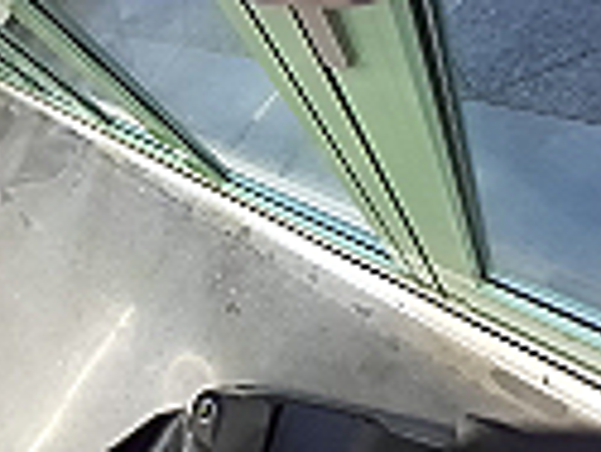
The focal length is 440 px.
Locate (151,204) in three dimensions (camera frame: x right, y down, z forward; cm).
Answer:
(-63.3, -9.2, 179.2)

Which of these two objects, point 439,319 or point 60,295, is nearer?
point 439,319

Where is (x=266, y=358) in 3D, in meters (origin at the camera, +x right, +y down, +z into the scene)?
(-0.103, 0.399, 1.299)

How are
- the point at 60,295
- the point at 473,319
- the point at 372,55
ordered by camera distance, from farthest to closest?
the point at 60,295 > the point at 473,319 > the point at 372,55

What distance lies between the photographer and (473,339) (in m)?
1.097

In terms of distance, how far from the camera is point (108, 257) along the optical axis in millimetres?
1779

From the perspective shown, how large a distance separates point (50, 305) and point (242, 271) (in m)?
0.988

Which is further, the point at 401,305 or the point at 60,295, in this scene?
the point at 60,295

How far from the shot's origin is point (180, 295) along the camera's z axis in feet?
5.031

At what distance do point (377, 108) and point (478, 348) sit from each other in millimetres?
803

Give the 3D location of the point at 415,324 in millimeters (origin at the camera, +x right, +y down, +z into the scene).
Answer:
(299, 259, 1164)

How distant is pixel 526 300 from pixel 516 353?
9.65 inches

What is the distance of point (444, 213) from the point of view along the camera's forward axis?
0.682 metres

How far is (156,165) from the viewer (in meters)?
1.877

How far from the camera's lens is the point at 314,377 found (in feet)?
3.998

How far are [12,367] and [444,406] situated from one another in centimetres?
174.1

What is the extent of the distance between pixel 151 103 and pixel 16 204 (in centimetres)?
157.2

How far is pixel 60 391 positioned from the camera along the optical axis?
159.6cm

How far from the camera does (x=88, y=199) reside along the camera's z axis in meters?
1.998

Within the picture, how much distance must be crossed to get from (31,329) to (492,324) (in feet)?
5.921

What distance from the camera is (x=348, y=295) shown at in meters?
1.271

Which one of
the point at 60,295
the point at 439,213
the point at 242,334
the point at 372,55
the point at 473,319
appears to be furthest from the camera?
the point at 60,295
